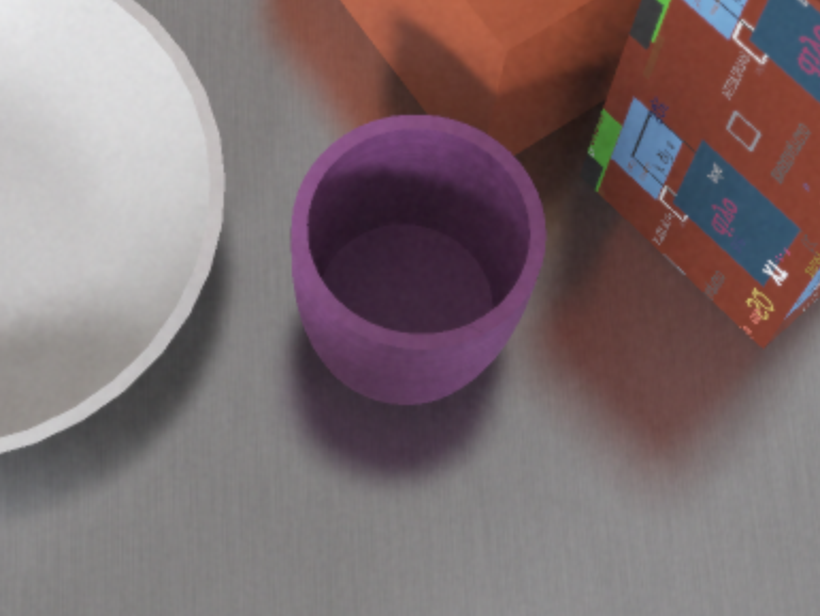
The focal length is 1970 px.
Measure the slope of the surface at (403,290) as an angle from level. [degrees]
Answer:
0 deg
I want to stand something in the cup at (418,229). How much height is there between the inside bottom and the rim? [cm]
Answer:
4.0 cm
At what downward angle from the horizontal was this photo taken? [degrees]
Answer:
69 deg
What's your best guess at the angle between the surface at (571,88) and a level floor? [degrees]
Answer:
90 deg
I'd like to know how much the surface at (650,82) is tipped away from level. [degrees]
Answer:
90 deg
